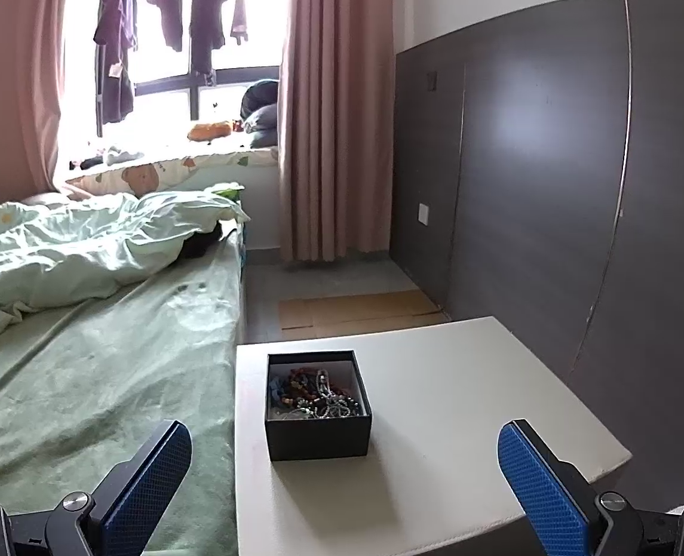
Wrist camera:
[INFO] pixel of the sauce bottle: can't see any sauce bottle
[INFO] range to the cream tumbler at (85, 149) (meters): not in the image
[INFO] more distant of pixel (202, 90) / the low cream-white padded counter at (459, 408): pixel (202, 90)
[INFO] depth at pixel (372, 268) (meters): 2.00
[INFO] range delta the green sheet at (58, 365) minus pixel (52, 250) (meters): -0.24
